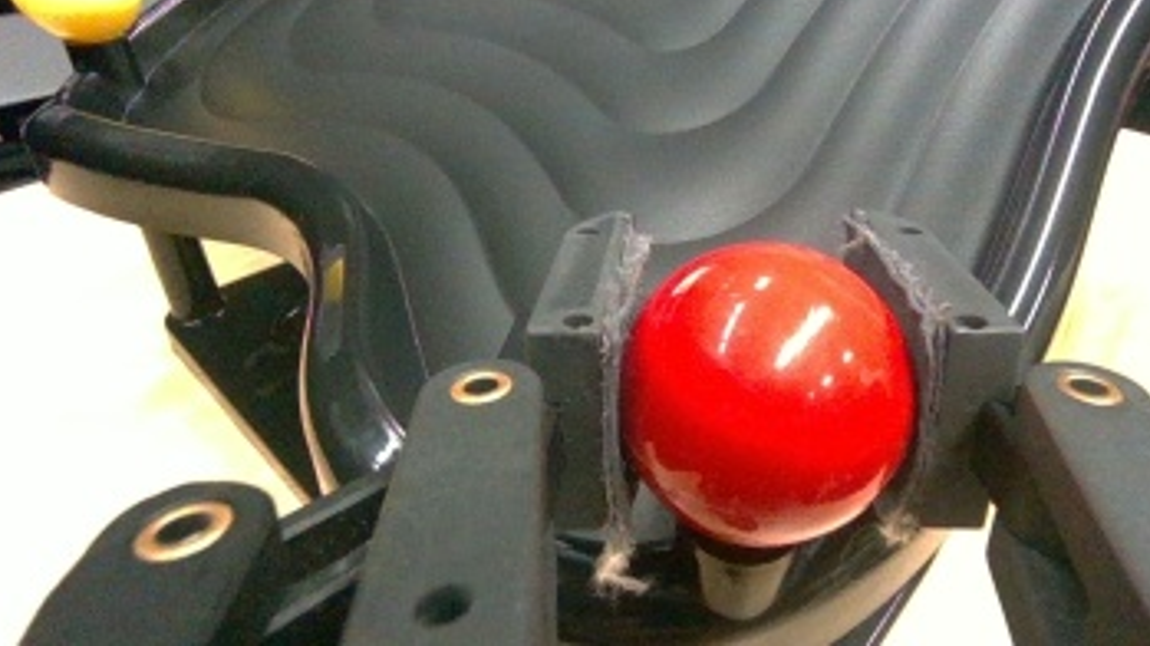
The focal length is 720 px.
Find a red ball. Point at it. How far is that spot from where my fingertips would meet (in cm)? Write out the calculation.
Where the fingertips would meet: at (737, 299), depth ≈ 11.4 cm
Red ball: at (769, 403), depth ≈ 7.2 cm
Forward = object depth − fingertip depth = 7.2 − 11.4 = -4.2 cm
Right of the fingertips ≈ 0.0 cm
Down from the fingertips ≈ 0.8 cm
Total distance = √(forward² + right² + down²) = √((-4.2)² + 0.0² + 0.8²) = 4.3 cm
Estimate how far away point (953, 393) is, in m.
0.077
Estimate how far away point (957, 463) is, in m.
0.080
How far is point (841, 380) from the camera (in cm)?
7.4
